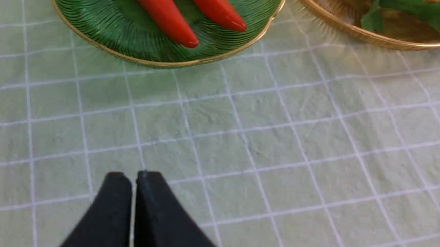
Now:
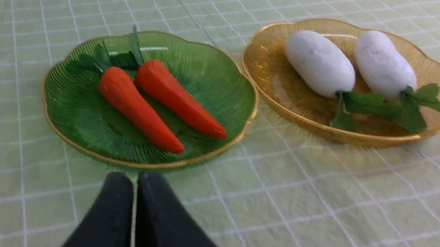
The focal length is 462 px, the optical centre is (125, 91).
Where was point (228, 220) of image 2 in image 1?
[237, 121]
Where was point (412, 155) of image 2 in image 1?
[436, 60]
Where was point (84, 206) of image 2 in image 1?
[90, 98]
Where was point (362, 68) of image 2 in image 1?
out of view
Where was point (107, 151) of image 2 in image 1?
[116, 40]
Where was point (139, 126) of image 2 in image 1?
[151, 13]
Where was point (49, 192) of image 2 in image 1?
[54, 81]
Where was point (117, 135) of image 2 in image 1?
[127, 22]
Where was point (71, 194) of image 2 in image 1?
[77, 85]
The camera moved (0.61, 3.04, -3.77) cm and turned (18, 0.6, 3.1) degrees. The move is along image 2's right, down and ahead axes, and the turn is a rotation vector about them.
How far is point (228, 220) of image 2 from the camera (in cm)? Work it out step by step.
In image 1: (237, 121)
Lens distortion: small
Corrected for the turn = (237, 121) rotated by (-18, -0.6, -3.1) degrees = (245, 268)
Parallax in y = 268 - 220 = 48 px
Pixels from centre = 268 - 91 = 177 px
Depth = (focal length * move down - pixels from centre * move ahead) / parallax = (462 * 3.04 - 177 * (-3.77)) / 48 = (1404.48 - (-667.29)) / 48 = 2071.77 / 48 = 43.2 cm
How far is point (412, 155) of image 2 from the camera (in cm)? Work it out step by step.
In image 1: (436, 60)
Lens distortion: small
Corrected for the turn = (436, 60) rotated by (-18, -0.6, -3.1) degrees = (438, 190)
Parallax in y = 190 - 155 = 35 px
Pixels from centre = 190 - 91 = 99 px
Depth = (focal length * move down - pixels from centre * move ahead) / parallax = (462 * 3.04 - 99 * (-3.77)) / 35 = (1404.48 - (-373.23)) / 35 = 1777.71 / 35 = 50.8 cm
